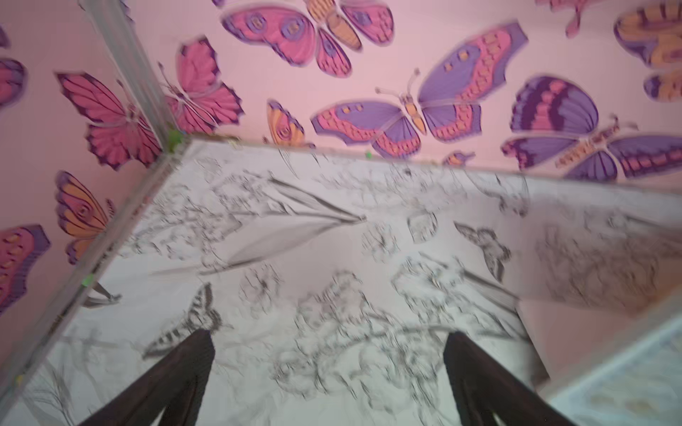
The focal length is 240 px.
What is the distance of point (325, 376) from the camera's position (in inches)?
9.95

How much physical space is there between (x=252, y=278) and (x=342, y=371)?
5.86 inches

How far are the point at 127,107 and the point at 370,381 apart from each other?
54.0 cm

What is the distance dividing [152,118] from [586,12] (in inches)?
26.99

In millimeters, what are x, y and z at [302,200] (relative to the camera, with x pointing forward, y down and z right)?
(391, -13, -45)

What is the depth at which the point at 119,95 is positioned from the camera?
15.70 inches

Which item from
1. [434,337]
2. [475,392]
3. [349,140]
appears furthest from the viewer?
[349,140]

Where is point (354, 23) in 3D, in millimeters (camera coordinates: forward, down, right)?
(338, -245, 36)

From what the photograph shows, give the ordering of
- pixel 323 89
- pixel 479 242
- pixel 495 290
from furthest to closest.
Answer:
pixel 323 89 → pixel 479 242 → pixel 495 290

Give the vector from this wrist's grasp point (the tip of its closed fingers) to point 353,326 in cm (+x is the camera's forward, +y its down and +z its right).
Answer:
(18.8, 8.0, 2.8)

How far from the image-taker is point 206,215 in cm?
36.5

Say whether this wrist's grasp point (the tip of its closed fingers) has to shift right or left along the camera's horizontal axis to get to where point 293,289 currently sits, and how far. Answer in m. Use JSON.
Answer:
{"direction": "left", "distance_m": 0.046}

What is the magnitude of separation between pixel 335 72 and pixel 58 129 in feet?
1.284

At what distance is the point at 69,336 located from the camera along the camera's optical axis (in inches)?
10.32

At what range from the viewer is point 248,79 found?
1.348 ft

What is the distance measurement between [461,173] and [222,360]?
463mm

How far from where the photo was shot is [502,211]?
0.397 metres

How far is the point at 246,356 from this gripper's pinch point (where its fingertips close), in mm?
213

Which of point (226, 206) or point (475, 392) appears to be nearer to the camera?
point (475, 392)

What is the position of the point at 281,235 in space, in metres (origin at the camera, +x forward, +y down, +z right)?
(0.351, 0.036, -0.070)

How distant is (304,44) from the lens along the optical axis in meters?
0.363

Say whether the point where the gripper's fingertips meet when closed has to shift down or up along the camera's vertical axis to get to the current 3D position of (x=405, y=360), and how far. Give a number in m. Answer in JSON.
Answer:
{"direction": "down", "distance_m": 0.107}

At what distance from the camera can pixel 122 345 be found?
0.855 ft

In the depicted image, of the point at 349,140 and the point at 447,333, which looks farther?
the point at 349,140

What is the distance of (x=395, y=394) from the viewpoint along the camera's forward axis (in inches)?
9.70

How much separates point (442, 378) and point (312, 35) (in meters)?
0.447

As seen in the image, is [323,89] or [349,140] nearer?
[323,89]
